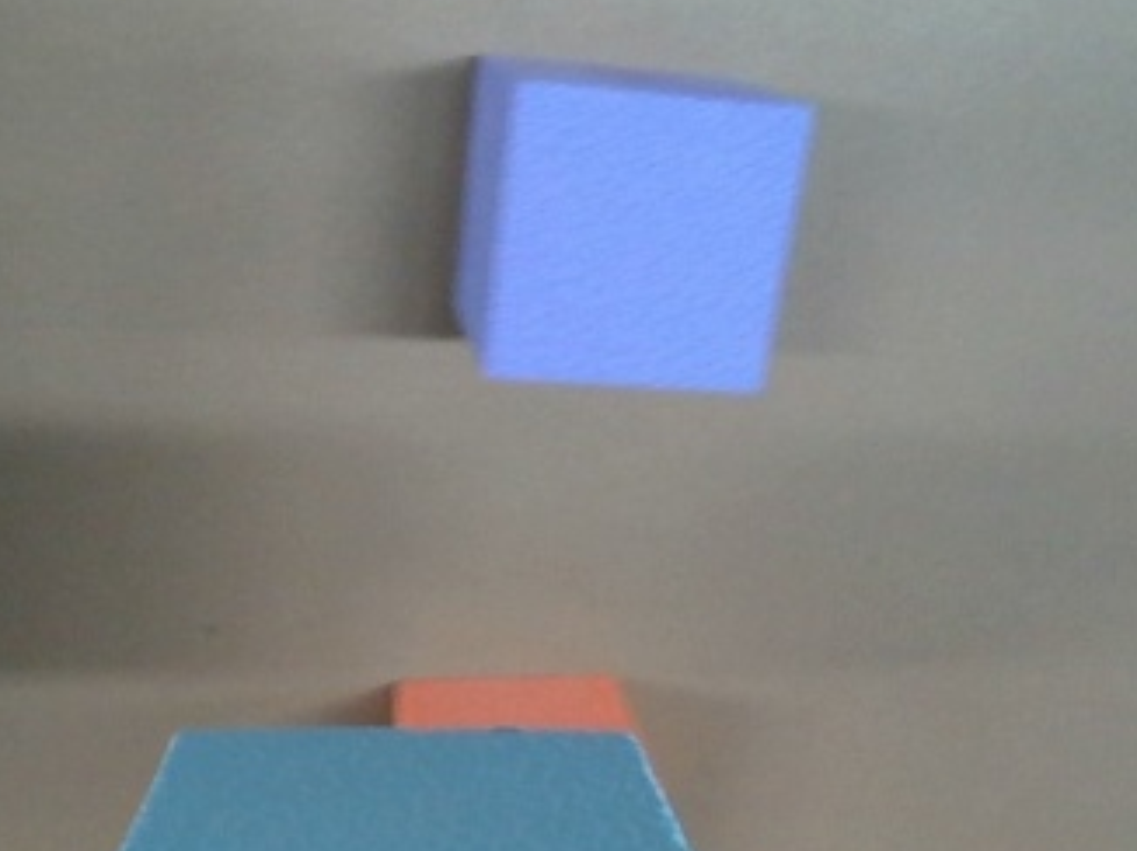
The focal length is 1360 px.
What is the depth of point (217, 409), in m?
0.334
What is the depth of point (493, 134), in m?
0.274
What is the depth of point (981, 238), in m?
0.339
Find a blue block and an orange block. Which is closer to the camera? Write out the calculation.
Blue block: pixel (633, 200), depth ≈ 26.4 cm
Orange block: pixel (493, 699), depth ≈ 37.5 cm
Comparison: 26.4 < 37.5
Answer: blue block
